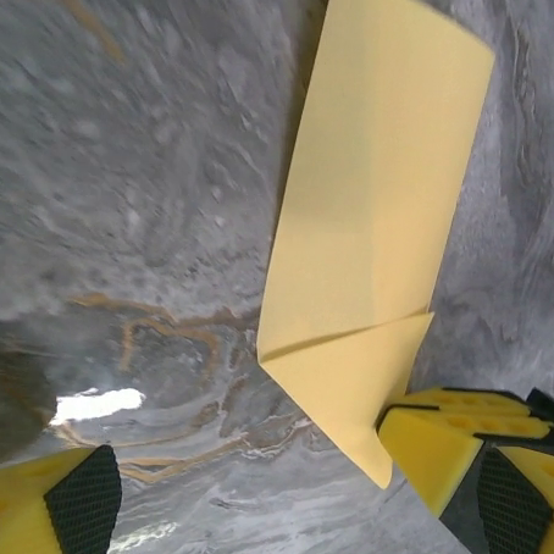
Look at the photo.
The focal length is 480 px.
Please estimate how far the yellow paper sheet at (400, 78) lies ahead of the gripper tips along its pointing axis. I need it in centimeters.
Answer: 8.8
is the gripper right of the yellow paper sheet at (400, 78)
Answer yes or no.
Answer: No.
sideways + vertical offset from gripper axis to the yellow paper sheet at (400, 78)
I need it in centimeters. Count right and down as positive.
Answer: (3.0, -6.8)
